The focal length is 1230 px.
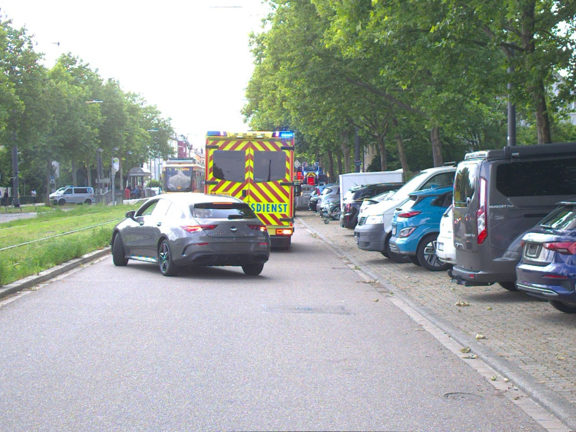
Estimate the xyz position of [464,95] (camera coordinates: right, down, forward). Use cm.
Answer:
(730, -495, 5095)

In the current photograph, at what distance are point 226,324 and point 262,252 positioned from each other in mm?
7135

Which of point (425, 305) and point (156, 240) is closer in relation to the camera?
point (425, 305)

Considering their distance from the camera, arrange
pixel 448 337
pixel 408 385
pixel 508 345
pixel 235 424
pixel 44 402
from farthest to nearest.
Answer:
pixel 448 337, pixel 508 345, pixel 408 385, pixel 44 402, pixel 235 424

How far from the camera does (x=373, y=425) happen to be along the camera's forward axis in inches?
320

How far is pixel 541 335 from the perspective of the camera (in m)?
12.9

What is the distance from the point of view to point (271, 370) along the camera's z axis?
1070 centimetres

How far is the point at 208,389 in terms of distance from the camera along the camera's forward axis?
372 inches

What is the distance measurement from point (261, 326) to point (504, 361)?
11.9 feet

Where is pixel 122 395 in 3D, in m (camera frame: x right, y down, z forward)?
(-1.23, 1.33, 9.22)

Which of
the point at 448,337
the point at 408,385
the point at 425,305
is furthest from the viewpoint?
the point at 425,305

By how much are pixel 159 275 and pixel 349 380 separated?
38.4ft

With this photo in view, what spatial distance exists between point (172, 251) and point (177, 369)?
1127cm

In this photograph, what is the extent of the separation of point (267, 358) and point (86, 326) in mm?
2914

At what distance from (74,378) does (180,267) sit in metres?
11.4

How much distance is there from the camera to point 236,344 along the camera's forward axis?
40.2 ft

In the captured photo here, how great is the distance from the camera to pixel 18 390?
939cm

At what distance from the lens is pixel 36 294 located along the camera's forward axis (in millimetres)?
17406

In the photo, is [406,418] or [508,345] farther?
[508,345]

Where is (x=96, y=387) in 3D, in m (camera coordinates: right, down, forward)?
(-1.46, 1.31, 9.46)

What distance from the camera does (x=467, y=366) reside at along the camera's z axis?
11.0 metres

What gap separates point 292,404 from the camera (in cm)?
896

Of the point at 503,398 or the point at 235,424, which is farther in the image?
the point at 503,398
